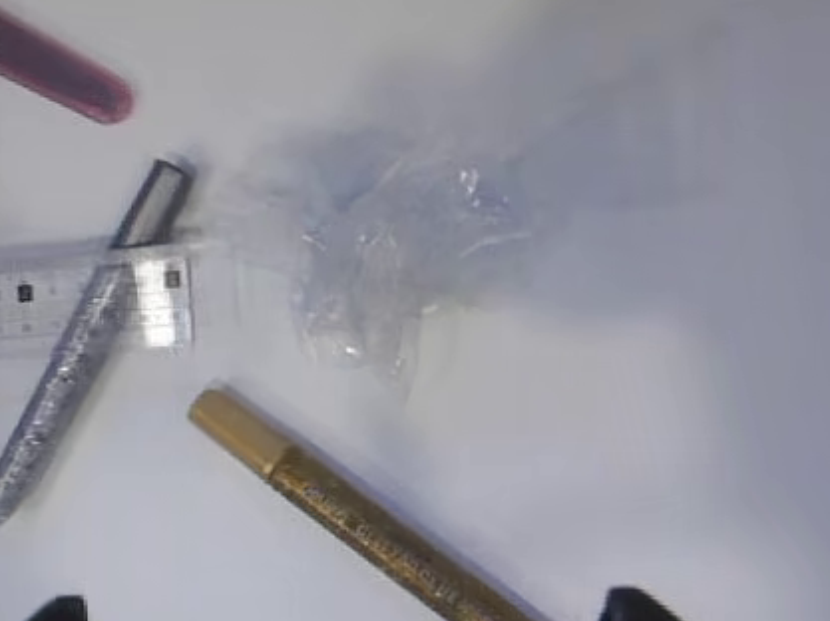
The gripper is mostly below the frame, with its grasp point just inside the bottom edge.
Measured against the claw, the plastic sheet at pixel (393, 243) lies right.
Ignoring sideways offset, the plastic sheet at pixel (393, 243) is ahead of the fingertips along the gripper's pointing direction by 17.4 centimetres.
